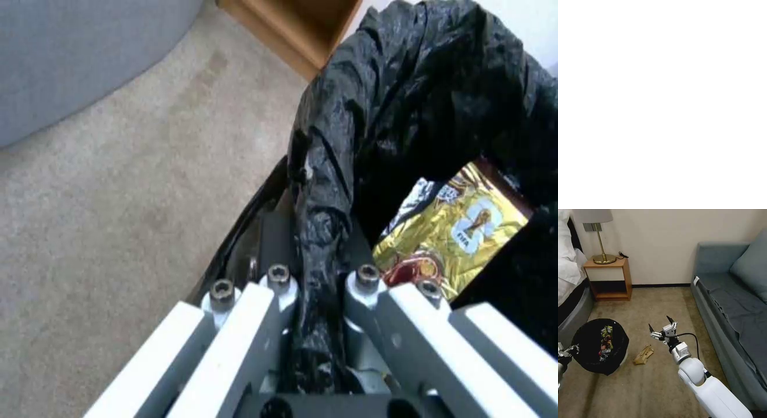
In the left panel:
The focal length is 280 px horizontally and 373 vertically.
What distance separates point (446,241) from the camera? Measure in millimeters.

210 millimeters

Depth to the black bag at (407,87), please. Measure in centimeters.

16.3 centimeters

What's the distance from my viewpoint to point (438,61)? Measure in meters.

0.162 meters

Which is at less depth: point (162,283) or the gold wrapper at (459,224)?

the gold wrapper at (459,224)

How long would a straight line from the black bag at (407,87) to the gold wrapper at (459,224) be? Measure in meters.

0.095 meters

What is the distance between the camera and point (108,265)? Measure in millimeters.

419 millimeters

